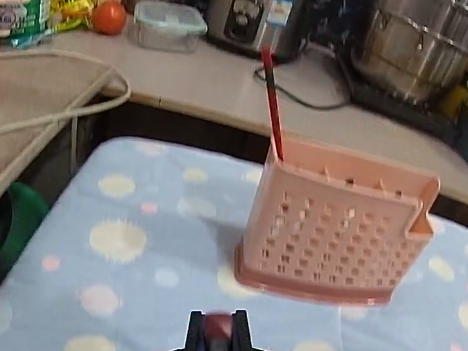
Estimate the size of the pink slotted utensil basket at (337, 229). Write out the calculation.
True size ~ 15.7 cm
Opposite edges: (319, 301), (356, 153)
Apparent size = sqrt((356 - 319)**2 + (301 - 153)**2) = 153 px
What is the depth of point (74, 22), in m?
0.750
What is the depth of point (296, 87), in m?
0.771
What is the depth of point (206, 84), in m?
0.675
